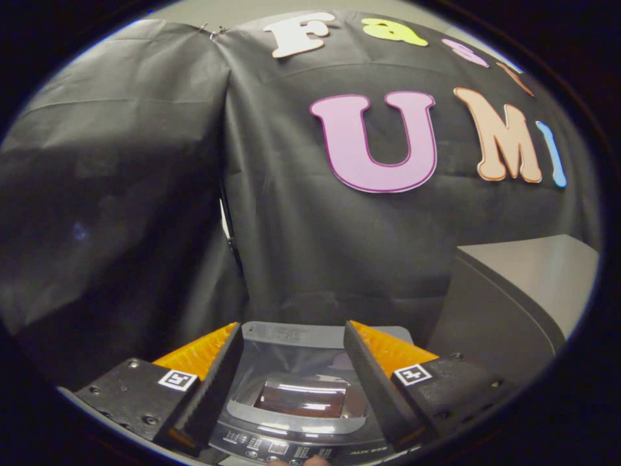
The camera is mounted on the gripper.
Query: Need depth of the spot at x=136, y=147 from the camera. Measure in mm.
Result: 197
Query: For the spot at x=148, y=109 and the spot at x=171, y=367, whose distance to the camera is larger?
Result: spot at x=148, y=109
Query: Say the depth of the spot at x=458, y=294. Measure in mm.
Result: 266
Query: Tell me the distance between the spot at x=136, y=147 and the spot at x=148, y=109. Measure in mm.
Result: 78
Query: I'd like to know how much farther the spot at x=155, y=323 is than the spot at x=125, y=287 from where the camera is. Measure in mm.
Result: 35
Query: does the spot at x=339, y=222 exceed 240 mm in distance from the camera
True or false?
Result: true
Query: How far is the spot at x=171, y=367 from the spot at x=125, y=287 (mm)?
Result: 238
